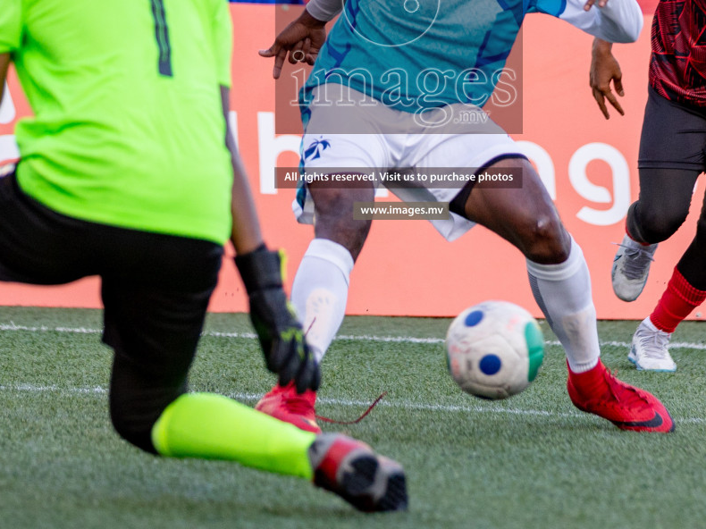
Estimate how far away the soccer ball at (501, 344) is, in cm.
881.2
